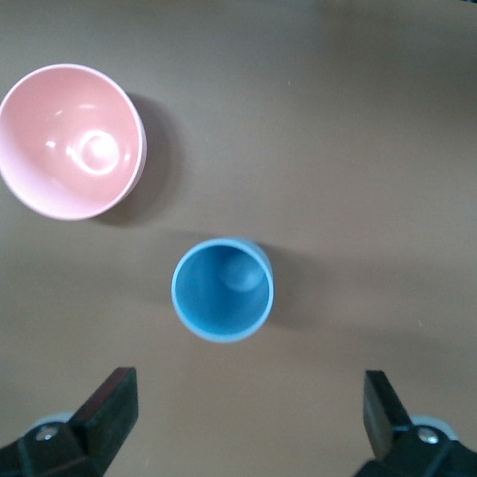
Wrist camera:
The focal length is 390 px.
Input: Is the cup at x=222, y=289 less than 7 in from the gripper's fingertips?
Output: No.
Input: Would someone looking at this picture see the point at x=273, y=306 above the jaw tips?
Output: Yes.
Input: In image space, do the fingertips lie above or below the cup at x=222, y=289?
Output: Below.
